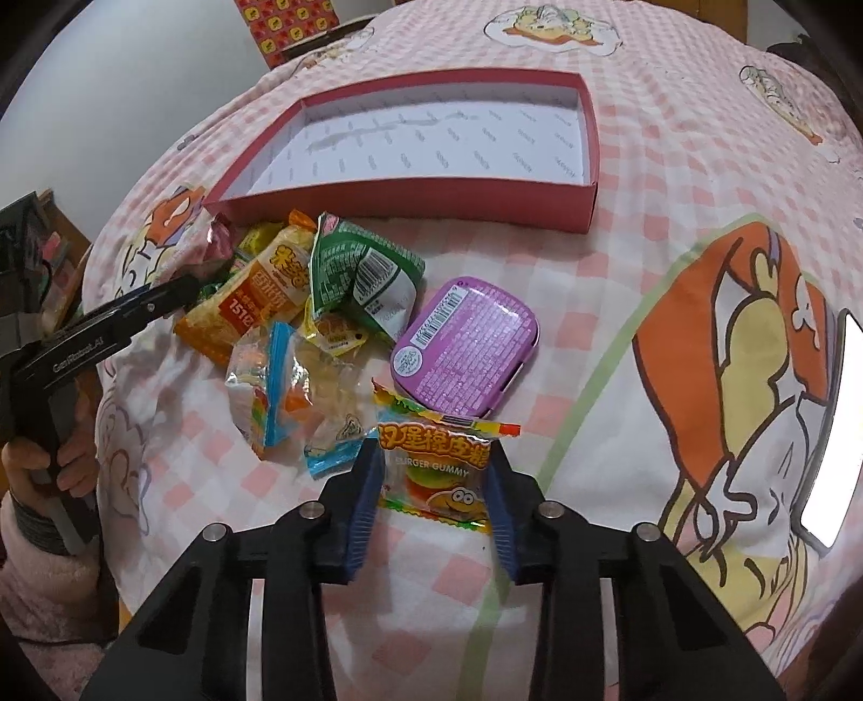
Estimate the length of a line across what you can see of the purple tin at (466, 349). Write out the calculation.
True span ≈ 4.8 cm
Endpoints: (417, 317), (513, 380)
Span in pixels = √((513 - 417)² + (380 - 317)²) = 115 px
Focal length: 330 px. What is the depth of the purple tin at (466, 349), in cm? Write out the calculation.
Distance from the camera = focal length · true span / span in pixels = 330 · 4.8 / 115 = 13.8 cm
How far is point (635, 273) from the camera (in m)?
0.134
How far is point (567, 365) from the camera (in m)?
0.128
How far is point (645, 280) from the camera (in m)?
0.131
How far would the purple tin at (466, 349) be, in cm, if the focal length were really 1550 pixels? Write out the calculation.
Distance from the camera = focal length · true span / span in pixels = 1550 · 4.8 / 115 = 64.7 cm
